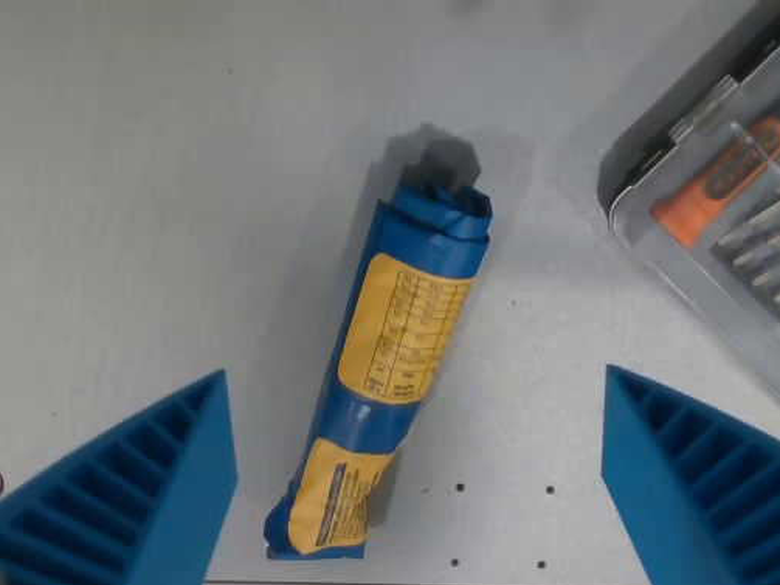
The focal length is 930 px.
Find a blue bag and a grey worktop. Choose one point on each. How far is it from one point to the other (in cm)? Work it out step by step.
Blue bag: pixel (385, 365), depth ≈ 31.3 cm
Grey worktop: pixel (126, 202), depth ≈ 32.1 cm
Offset across the image ≈ 10.4 cm
Depth offset = 32.1 - 31.3 = 0.8 cm
Straight-line distance = √(offset across the image² + depth offset²) = √(10.4² + 0.8²) = 10.4 cm
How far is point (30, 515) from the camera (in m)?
0.107
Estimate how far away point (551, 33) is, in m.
0.300
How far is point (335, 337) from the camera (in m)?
0.344
